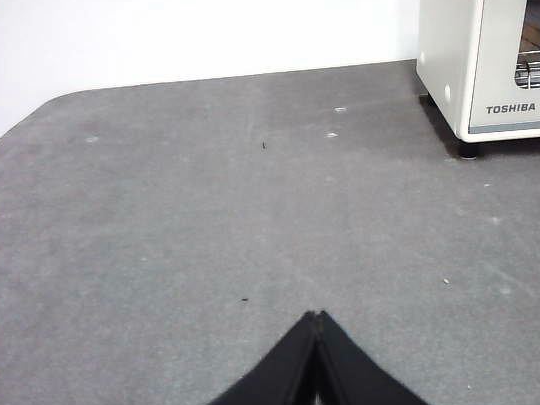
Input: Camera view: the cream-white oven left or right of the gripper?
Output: Right!
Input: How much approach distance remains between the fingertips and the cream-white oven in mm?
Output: The cream-white oven: 288mm.
